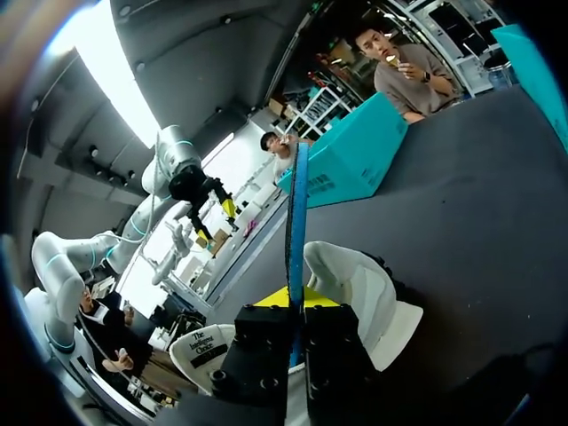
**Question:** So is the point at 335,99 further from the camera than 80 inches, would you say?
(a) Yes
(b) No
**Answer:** (a)

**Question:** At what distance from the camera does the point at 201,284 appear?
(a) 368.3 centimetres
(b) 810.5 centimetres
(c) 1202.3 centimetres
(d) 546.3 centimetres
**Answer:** (a)

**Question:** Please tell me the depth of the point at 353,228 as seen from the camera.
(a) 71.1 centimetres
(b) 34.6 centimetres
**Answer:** (b)

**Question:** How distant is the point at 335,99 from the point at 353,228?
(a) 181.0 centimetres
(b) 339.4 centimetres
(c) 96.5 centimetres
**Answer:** (b)

